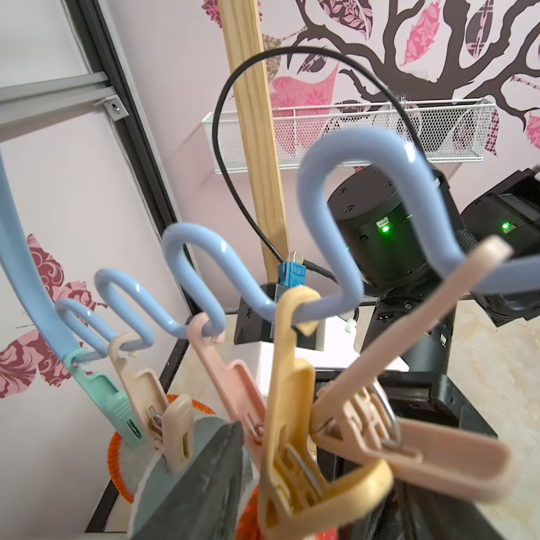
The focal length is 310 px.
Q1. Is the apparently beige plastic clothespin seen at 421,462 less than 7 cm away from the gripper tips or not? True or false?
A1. true

